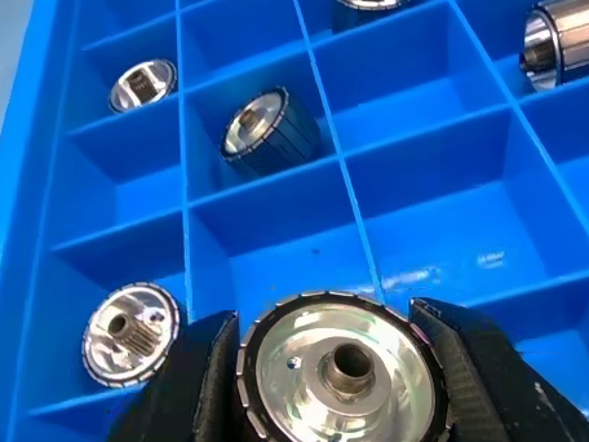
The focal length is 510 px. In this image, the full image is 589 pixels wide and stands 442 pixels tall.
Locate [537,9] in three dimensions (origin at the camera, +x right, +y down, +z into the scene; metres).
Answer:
(0.080, -0.069, 0.174)

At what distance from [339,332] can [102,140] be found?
0.143 m

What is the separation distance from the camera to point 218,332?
3.61 inches

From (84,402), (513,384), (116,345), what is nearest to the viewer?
(513,384)

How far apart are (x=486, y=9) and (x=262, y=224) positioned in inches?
4.34

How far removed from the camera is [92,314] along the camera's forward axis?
0.154 m

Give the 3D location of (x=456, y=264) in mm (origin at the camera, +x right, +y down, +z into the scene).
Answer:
(50, 14, 159)

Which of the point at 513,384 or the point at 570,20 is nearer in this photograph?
the point at 513,384

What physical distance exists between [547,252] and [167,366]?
114mm

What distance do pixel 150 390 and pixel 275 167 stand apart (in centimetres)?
11.8

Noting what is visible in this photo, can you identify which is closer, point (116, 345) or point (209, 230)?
point (116, 345)

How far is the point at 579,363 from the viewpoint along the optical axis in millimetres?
133

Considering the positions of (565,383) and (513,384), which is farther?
(565,383)

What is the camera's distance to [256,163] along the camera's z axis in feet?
0.589

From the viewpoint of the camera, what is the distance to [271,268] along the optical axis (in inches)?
6.91

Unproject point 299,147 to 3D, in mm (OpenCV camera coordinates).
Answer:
(1, -25, 182)

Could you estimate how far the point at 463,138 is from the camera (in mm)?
154

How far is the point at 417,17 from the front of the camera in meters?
0.186

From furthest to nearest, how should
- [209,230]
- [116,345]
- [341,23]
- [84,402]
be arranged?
[341,23] > [209,230] > [116,345] > [84,402]

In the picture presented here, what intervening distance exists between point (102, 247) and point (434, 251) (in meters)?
0.108

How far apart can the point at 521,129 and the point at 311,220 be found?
0.068 m

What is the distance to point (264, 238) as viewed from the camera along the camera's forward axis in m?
0.177

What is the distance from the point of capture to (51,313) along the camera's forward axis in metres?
0.153
